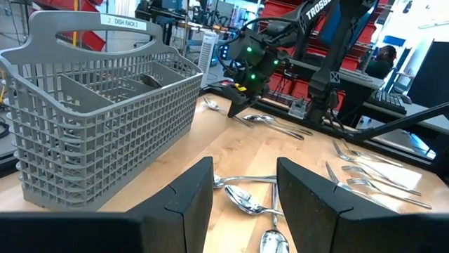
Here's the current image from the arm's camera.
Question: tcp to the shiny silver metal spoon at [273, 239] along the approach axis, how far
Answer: Approximately 11.9 cm.

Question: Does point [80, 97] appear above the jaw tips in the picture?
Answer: Yes.

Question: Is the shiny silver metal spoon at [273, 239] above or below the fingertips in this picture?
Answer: Below.

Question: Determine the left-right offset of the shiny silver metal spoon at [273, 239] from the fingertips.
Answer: Right: 4.8 cm.

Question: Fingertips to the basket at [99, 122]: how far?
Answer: Approximately 17.8 cm.

